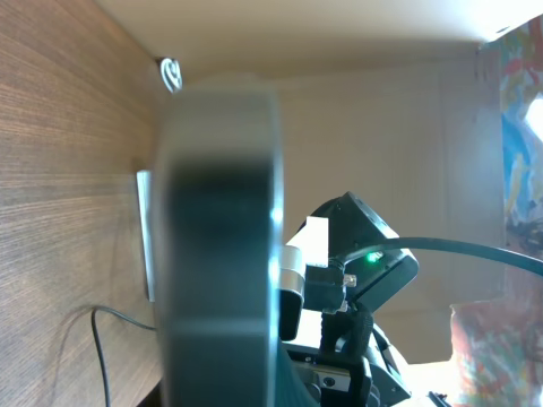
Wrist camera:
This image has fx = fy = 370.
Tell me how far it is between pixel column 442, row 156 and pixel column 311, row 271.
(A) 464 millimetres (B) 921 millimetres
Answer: B
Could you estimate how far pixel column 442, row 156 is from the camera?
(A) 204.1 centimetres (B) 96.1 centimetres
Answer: B
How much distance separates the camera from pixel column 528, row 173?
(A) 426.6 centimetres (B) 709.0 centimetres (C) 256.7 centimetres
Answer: C
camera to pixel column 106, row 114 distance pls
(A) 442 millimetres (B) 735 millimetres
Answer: A
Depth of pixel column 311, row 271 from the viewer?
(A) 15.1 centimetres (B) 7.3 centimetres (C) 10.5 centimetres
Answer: A
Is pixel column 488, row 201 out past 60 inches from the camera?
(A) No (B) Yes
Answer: A
